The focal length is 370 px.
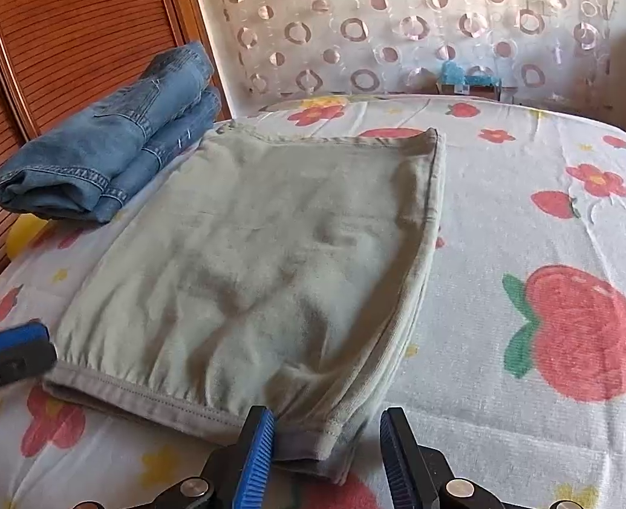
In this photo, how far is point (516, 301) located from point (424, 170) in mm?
118

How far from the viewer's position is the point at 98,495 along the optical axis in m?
0.123

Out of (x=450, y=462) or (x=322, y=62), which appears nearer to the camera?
(x=450, y=462)

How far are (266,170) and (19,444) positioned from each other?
9.75 inches

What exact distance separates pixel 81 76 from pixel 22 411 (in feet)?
3.459

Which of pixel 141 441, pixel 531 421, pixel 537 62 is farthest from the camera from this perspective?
pixel 537 62

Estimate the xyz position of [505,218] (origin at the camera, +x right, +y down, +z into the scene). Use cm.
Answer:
(10.6, -2.4, 20.5)

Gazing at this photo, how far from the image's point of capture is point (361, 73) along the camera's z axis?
1.759 metres

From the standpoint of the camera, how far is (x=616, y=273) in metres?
0.159

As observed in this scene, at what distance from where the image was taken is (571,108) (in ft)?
4.928

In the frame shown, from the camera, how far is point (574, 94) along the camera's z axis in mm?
1460

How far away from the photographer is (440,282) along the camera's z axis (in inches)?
6.86

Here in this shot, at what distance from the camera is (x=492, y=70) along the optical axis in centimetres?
156.5

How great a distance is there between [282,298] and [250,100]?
77.59 inches

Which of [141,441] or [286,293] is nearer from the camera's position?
[141,441]

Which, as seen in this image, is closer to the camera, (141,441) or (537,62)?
(141,441)

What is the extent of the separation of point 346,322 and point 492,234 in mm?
96

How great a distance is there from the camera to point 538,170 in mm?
244

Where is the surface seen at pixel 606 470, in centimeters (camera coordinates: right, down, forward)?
(9.8, 6.5, 9.0)

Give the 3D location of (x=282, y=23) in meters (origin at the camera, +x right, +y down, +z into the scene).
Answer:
(-0.152, -1.131, 1.691)

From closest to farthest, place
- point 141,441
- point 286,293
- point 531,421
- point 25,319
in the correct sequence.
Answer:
point 531,421, point 141,441, point 286,293, point 25,319

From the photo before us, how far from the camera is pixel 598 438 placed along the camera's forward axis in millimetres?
100
